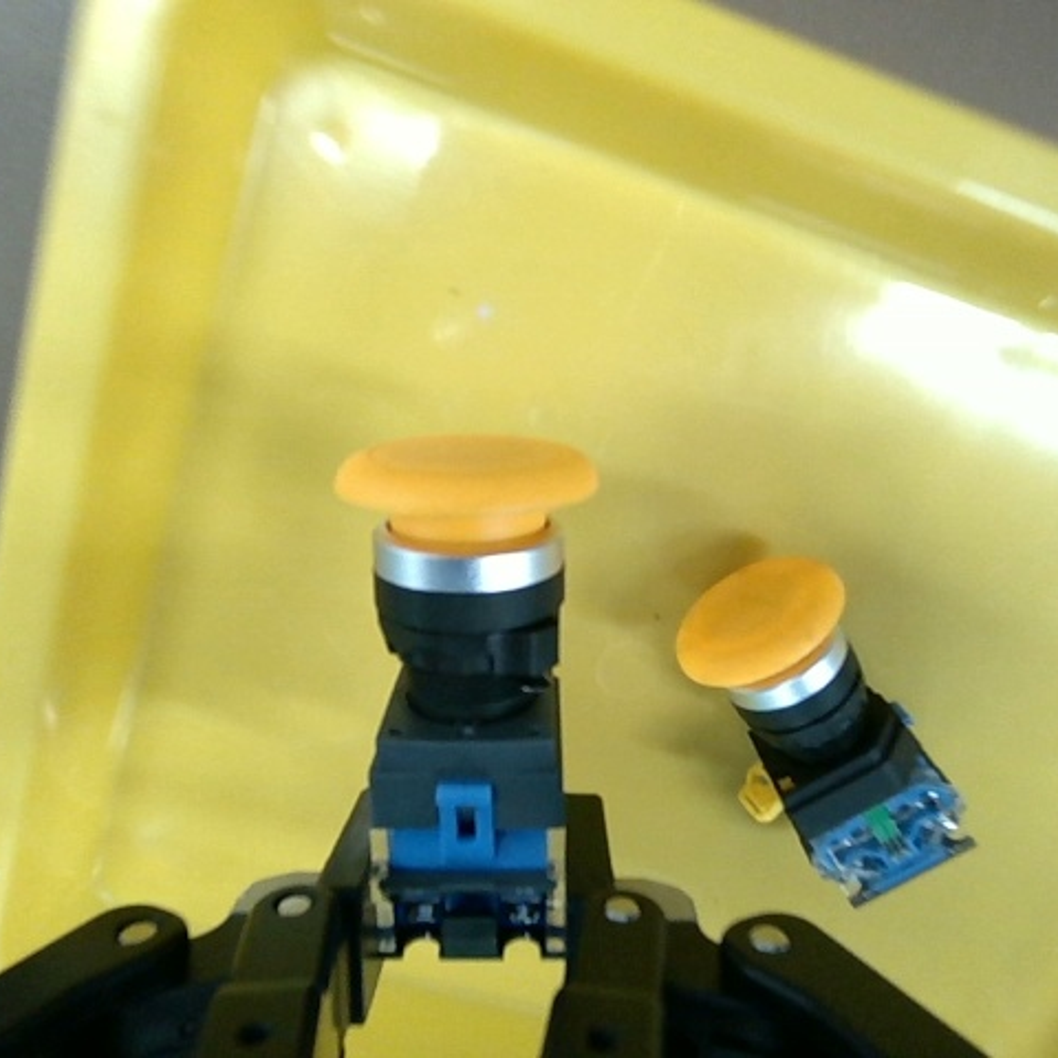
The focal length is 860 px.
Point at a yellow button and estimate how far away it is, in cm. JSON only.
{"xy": [763, 622], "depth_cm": 18.1}
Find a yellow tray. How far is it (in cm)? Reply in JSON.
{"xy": [836, 320], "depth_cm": 18.7}
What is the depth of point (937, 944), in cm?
24.0
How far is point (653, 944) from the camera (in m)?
0.109
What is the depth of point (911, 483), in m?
0.199
